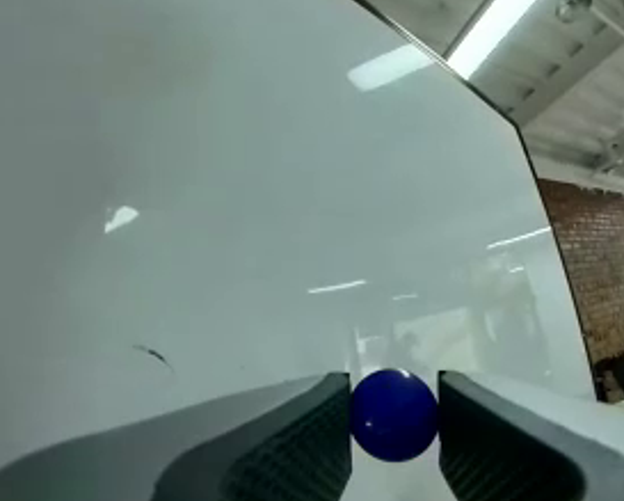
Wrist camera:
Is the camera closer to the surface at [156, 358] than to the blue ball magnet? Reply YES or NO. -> NO.
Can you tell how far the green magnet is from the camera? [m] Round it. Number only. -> Not visible.
